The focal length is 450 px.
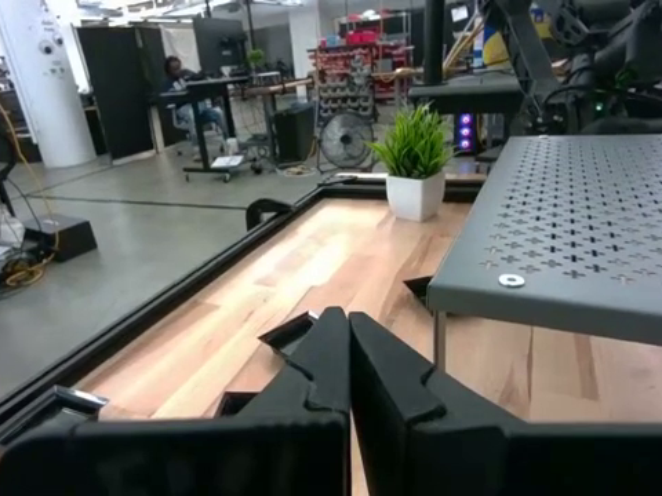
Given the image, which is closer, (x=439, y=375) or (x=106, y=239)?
(x=439, y=375)

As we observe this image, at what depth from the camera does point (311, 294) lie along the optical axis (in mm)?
507

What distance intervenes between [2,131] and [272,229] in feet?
9.207

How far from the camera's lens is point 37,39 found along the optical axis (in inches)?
159.76

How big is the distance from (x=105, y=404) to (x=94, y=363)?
82 millimetres

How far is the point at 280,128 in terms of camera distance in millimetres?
4188

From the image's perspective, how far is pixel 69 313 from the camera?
7.049ft

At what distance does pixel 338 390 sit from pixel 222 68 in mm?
4456

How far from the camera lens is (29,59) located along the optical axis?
4.061 meters

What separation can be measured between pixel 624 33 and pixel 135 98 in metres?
4.824

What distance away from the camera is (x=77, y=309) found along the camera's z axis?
2180 millimetres

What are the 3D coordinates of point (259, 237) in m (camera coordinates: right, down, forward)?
(-0.107, -0.015, 0.663)

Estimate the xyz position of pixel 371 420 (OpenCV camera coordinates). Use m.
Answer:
(0.007, 0.031, 0.080)

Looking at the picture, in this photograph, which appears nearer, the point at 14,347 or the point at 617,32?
the point at 617,32

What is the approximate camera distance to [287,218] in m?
0.733

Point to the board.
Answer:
(613, 219)

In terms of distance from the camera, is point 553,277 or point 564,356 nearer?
point 553,277

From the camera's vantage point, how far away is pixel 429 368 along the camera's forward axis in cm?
7.6
